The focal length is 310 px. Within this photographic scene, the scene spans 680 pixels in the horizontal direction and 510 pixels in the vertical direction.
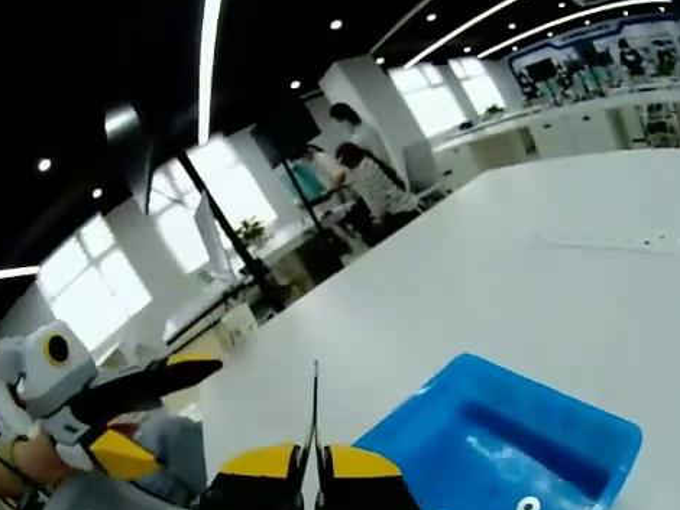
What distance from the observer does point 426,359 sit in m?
0.32

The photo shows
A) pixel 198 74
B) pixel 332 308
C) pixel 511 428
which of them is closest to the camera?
pixel 511 428

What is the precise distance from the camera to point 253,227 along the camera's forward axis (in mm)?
3040

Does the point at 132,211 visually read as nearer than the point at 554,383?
No

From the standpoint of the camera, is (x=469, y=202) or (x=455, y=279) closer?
(x=455, y=279)

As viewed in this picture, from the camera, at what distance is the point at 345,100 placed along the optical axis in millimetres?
3912

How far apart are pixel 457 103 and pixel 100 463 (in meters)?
6.48

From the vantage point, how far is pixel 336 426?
0.28 metres

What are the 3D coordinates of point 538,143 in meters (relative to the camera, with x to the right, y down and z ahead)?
(1.711, -1.008, 2.089)

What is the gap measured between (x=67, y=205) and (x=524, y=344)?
461.7 centimetres

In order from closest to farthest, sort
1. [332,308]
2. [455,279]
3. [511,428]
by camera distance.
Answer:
[511,428] → [455,279] → [332,308]

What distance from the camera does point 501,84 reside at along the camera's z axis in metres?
5.13

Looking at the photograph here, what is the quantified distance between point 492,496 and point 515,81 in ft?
22.59

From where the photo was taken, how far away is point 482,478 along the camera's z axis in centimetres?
15.5

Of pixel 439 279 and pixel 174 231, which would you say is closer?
pixel 439 279

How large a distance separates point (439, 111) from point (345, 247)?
4.09 m

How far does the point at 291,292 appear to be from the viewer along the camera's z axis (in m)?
3.02

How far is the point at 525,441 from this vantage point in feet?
0.53

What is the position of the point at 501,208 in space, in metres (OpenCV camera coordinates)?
(0.372, -0.116, 0.630)

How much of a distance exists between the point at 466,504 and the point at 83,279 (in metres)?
4.88

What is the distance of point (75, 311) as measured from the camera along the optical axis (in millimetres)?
3163

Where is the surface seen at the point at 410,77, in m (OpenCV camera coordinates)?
(1.351, -3.309, 4.846)

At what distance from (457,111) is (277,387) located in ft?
20.07
